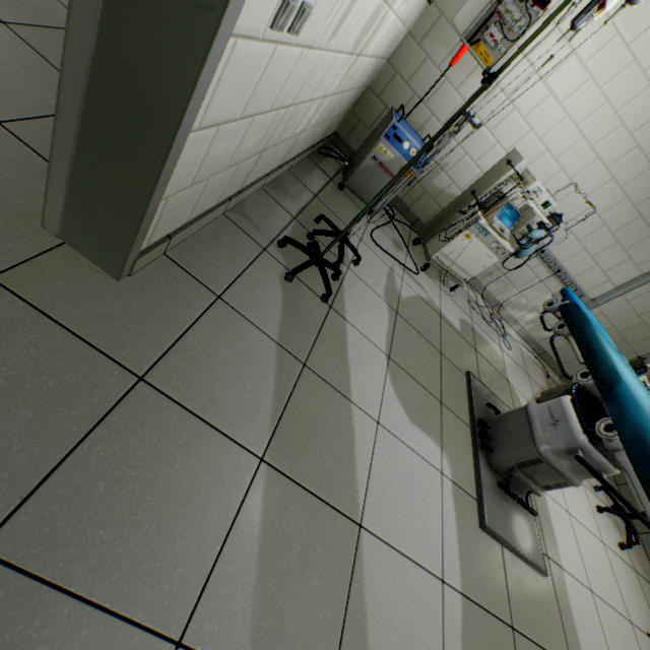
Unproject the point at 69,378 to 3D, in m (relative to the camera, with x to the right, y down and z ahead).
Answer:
(-0.74, 0.15, 0.94)

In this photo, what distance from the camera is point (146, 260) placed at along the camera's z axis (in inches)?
49.2

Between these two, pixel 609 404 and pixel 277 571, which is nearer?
pixel 277 571

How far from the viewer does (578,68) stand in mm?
2680

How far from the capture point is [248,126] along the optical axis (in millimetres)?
1209

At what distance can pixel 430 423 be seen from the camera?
1.97 m

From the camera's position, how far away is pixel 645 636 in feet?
7.54

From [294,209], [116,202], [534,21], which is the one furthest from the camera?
[534,21]

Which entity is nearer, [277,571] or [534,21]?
[277,571]

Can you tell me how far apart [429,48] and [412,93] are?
1.11ft

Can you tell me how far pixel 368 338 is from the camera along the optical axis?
2016 millimetres

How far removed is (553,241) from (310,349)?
3.31 metres

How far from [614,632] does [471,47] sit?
14.5 feet

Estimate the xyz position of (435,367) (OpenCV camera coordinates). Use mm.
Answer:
(806, 308, 2377)

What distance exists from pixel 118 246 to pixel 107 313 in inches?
9.0

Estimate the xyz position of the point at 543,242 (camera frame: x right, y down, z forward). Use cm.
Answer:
(238, -90, 354)

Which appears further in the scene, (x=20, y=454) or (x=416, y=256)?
(x=416, y=256)

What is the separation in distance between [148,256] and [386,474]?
1.39 metres

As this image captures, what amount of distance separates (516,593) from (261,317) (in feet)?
6.31

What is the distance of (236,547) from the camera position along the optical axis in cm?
99

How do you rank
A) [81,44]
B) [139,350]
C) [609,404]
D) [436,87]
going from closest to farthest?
1. [81,44]
2. [139,350]
3. [609,404]
4. [436,87]

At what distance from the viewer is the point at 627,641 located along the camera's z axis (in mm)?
2113

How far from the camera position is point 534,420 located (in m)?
2.01
